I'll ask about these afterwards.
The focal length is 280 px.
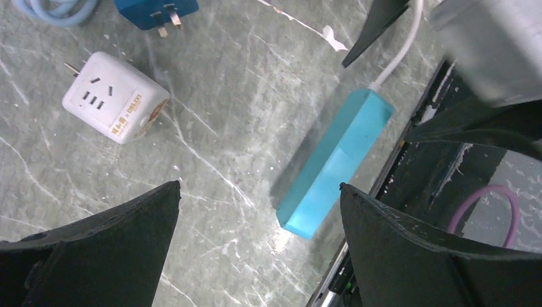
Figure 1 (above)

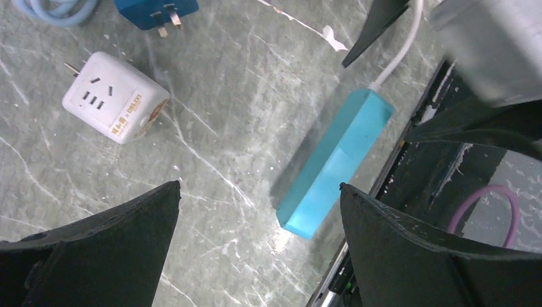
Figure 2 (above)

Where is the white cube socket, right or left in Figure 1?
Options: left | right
left
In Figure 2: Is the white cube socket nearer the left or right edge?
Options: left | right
left
